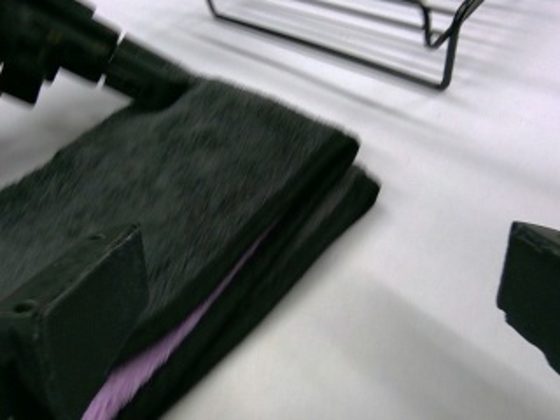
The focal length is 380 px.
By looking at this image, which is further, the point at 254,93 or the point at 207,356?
the point at 254,93

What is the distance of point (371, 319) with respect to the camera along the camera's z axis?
14.0 cm

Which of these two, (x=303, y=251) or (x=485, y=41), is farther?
(x=485, y=41)

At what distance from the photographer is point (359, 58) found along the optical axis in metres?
0.231

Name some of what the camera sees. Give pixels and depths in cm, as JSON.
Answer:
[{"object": "purple strip", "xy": [170, 350], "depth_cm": 13.3}]

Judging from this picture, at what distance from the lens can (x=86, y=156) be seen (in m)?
0.201

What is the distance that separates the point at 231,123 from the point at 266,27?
127mm

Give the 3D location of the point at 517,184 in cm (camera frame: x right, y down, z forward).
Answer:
(10.1, -1.1, 15.9)

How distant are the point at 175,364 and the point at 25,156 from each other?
19.2 centimetres

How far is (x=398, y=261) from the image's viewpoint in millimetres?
150

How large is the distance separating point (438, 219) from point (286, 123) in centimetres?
8.1

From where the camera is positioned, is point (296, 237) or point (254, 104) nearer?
point (296, 237)

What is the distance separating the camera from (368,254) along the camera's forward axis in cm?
15.5

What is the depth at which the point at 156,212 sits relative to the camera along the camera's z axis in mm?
166

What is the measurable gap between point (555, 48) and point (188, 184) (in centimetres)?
20.8

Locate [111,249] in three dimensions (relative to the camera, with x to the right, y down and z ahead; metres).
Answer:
(-0.034, 0.008, 0.076)

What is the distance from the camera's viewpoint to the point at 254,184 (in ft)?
0.533

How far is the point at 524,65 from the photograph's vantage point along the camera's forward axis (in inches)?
7.89
